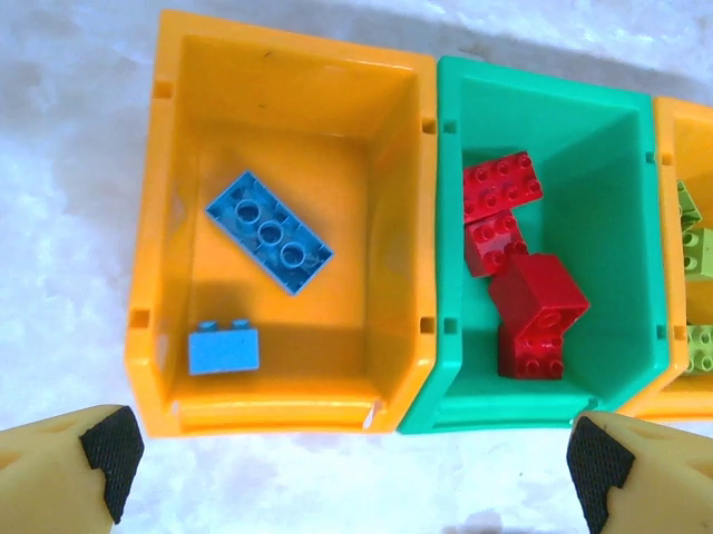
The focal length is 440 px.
A sideways reach starts at the light green lego at 696,239 and ends at the blue plastic brick at 246,210. Which image direction is that, right or left?
(A) left (B) right
A
On a mirror-reversed display of this view, which side of the blue plastic brick at 246,210 would the light green lego at 696,239 show up on, right or left?
(A) left (B) right
A
